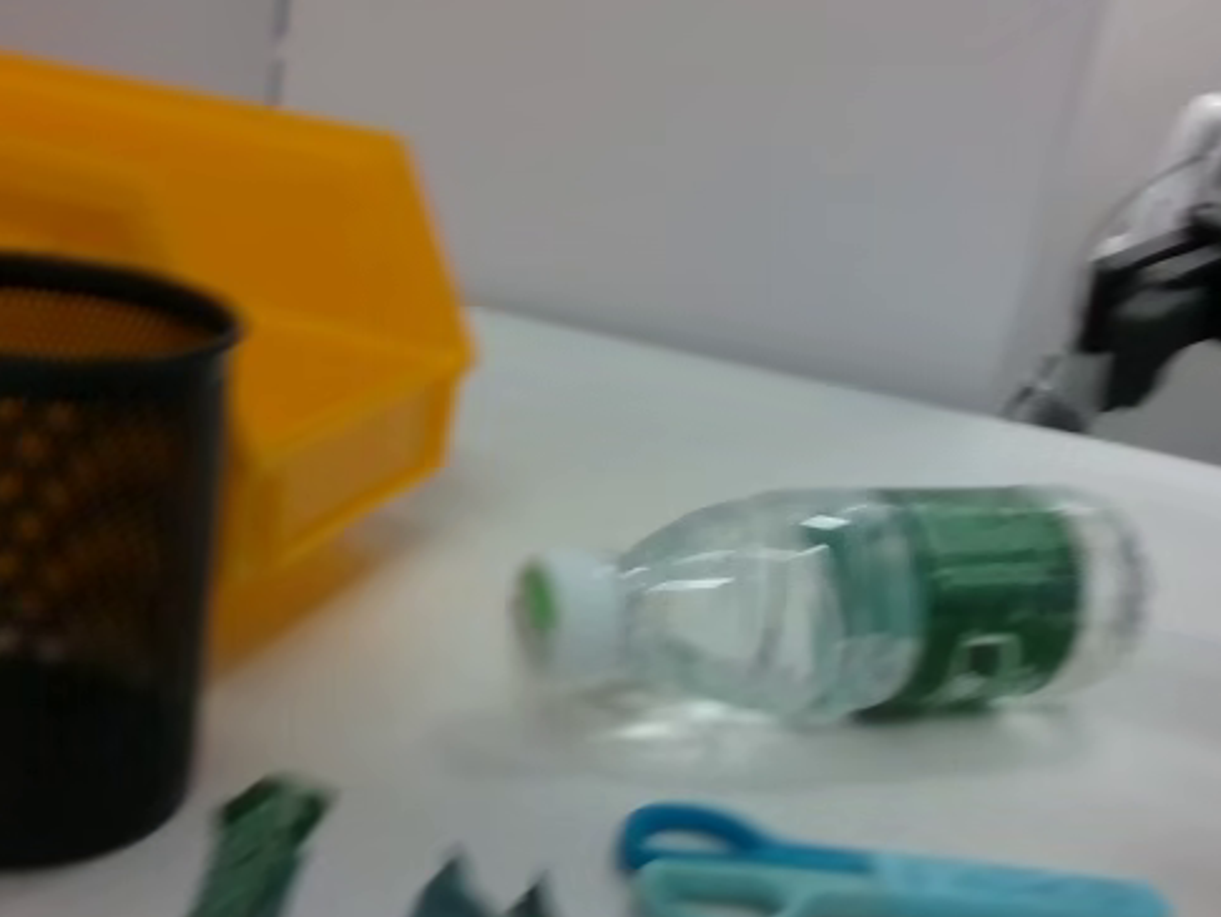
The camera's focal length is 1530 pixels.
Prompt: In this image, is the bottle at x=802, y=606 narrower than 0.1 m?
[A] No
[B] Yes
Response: B

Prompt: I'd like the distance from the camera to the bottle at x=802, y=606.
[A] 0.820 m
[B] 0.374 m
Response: B

